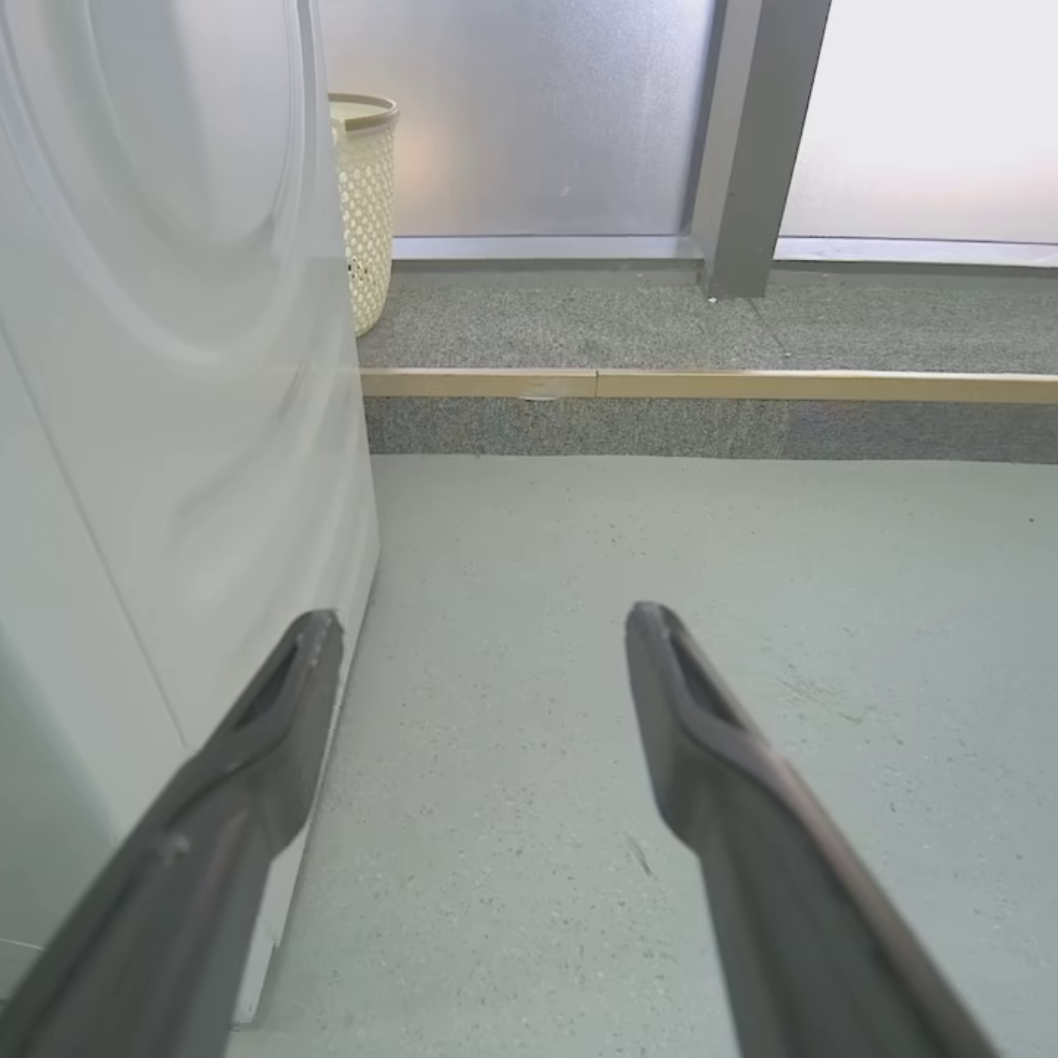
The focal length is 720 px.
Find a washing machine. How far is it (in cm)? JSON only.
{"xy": [30, 443], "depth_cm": 21.3}
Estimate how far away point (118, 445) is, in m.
0.261
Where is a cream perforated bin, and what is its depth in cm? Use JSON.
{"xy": [363, 204], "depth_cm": 77.9}
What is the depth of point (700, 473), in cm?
91.7
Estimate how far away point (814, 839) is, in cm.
7.0
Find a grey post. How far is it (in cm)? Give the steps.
Pixel: (751, 147)
Opposite edges: (703, 140), (797, 153)
Apparent span = sqrt((797 - 703)**2 + (153 - 140)**2) = 95 px
Actual span ~ 12.1 cm
Distance = focal length * actual span / apparent span = 720 * 12.1 / 95 = 91.7 cm
